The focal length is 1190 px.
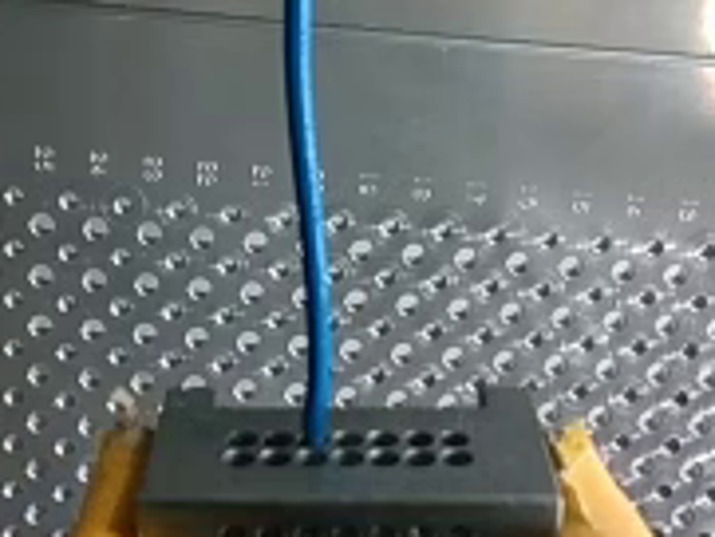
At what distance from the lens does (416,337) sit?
0.458 metres

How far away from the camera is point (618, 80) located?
434 mm

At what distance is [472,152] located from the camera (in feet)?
1.441

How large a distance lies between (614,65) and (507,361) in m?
0.119

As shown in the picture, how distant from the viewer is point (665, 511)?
0.483m

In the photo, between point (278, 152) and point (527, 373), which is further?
point (527, 373)

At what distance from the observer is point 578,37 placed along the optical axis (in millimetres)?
429

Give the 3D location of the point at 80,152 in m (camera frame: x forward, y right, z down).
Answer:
(0.434, -0.101, -0.043)

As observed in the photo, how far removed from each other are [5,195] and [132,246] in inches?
1.96

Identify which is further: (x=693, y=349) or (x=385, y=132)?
(x=693, y=349)

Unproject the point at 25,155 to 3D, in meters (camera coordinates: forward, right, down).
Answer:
(0.434, -0.121, -0.041)

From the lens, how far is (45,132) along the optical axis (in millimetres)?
432

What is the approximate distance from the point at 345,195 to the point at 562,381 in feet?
0.372

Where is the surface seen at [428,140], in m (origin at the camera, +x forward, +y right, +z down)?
(0.437, 0.026, -0.047)

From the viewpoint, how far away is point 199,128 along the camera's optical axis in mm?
433

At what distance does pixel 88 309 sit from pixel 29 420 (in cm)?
5.3

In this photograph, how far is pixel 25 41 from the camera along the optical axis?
0.423 metres

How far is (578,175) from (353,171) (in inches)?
3.28

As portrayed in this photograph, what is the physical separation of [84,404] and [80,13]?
0.149 m

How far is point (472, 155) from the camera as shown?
1.442 feet
